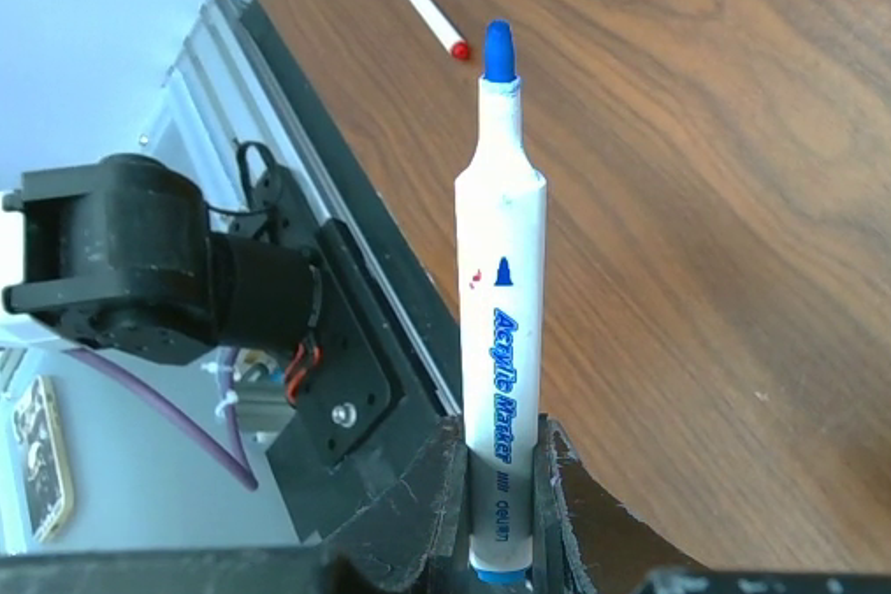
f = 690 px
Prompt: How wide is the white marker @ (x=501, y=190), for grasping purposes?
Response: About 1.2 cm

